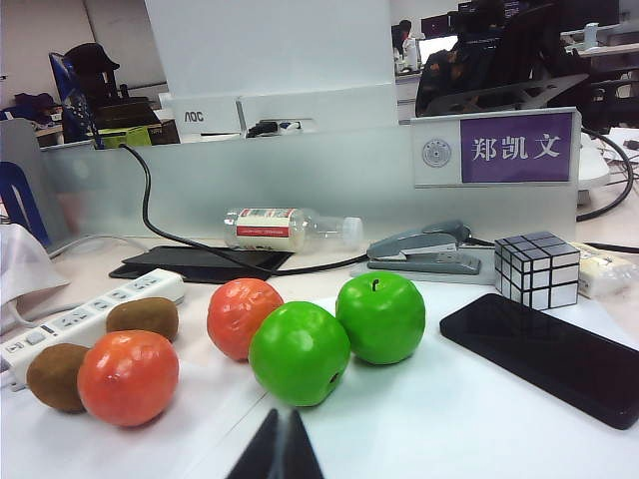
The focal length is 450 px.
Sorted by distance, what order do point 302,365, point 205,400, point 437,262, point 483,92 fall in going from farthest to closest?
point 483,92, point 437,262, point 205,400, point 302,365

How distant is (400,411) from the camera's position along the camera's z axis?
35.0 centimetres

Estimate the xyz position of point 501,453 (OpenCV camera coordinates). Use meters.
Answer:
(0.117, 0.143, 0.303)

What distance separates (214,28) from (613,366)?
0.806 metres

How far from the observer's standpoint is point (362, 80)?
0.713 metres

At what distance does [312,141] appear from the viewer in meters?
0.635

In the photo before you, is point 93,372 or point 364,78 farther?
point 364,78

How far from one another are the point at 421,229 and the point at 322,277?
0.139 meters

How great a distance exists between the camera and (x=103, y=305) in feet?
1.701

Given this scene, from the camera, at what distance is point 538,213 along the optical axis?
1.833 feet

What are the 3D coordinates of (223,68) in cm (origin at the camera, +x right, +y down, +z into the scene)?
(-19.3, -32.1, 86.1)

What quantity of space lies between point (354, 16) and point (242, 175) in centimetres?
29.1

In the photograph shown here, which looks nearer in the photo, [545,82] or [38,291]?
[38,291]

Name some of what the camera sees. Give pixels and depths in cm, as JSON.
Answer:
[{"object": "grid cube", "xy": [536, 267], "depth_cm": 42.8}, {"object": "black phone", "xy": [544, 353], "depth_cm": 37.0}, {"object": "stapler", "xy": [424, 250], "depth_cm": 54.3}]

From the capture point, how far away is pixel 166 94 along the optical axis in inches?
44.22

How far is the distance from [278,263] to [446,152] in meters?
0.269

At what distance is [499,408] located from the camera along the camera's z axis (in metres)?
0.339

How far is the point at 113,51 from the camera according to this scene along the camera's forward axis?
4483 millimetres
